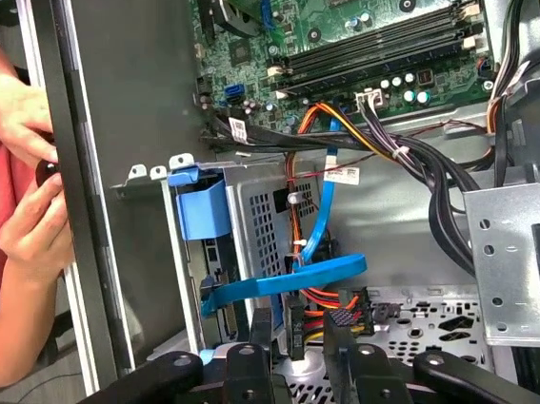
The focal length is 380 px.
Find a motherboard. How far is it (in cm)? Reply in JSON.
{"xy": [301, 26], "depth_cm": 32.0}
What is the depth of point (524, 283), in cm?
13.9
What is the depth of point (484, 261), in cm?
14.4
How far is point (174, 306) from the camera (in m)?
0.286
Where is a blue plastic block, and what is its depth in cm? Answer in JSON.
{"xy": [204, 214], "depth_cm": 20.7}
